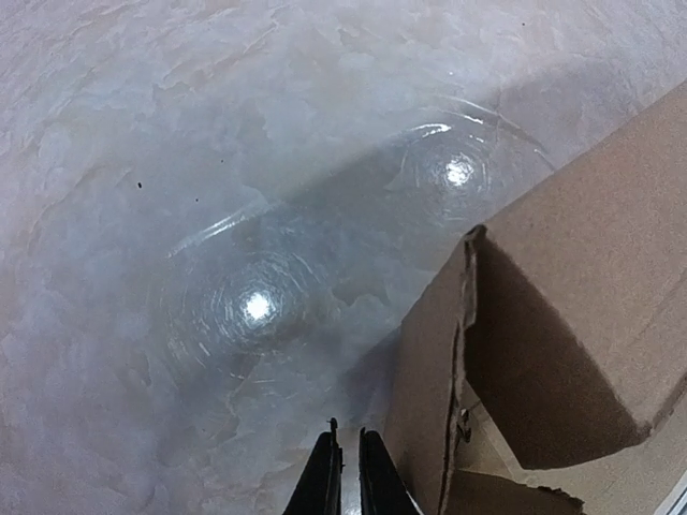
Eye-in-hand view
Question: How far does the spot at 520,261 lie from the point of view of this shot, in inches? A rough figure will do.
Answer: 2 in

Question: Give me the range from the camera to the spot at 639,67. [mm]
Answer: 210 mm

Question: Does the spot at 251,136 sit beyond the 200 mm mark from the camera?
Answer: Nope

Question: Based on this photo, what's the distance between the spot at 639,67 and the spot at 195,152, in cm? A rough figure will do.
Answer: 33 cm

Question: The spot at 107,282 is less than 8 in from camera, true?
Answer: Yep

